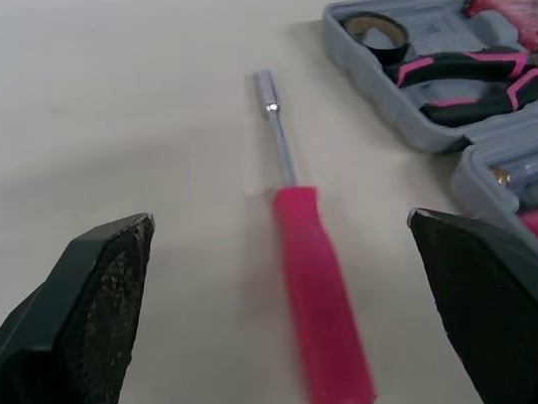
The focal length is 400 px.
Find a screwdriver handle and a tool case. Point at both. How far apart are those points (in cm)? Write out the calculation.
Screwdriver handle: pixel (338, 372), depth ~ 12.0 cm
Tool case: pixel (530, 280), depth ~ 6.4 cm
Difference across the image ~ 4.5 cm
Depth difference = 12.0 - 6.4 = 5.6 cm
Distance = sqrt(difference across the image**2 + depth difference**2) = sqrt(4.5**2 + 5.6**2) = 7.2 cm
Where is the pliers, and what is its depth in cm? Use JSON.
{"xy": [530, 77], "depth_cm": 22.6}
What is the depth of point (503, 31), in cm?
26.6
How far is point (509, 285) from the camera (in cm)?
6.5
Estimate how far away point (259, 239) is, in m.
0.16
